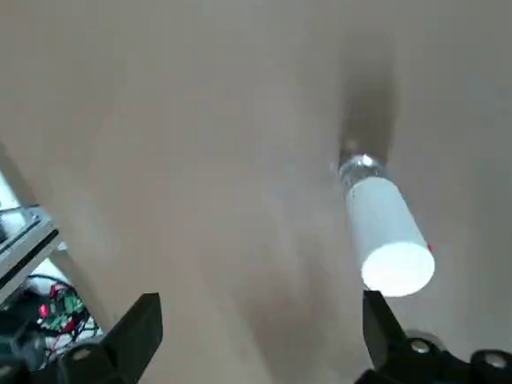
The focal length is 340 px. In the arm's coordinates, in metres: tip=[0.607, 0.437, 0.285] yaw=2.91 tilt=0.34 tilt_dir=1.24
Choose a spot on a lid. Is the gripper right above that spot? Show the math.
Lid: at (386, 234)
Going straight down, the gripper lands at: (285, 117)
Offset right in the picture ≈ 0.086 m
Offset up in the picture ≈ -0.046 m
Picture right, in the arm's axes = (cos(yaw), sin(yaw)) = (cos(2.91), sin(2.91)) = (-0.973, 0.230)
Picture up, in the arm's axes = (-sin(yaw), cos(yaw)) = (-0.230, -0.973)
Move = offset right × picture right + offset up × picture up = 0.086 × (-0.973, 0.230) + (-0.046) × (-0.230, -0.973) = (-0.073, 0.065) m
Target = tip + move = (0.607, 0.437) + (-0.073, 0.065) = (0.534, 0.502) m
Distance to move = √((-0.073)² + 0.065²) = 0.098 m
Lined up (within 0.02 m)? 0.098 ≥ 0.02, so no
